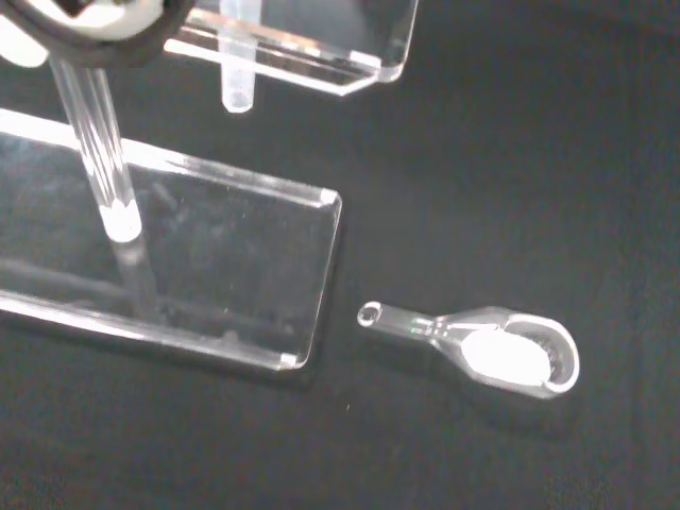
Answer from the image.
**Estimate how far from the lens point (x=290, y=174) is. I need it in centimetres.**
About 34.8 cm.

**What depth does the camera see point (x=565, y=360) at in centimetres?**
About 31.4 cm.

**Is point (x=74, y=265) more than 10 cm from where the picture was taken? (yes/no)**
Yes.

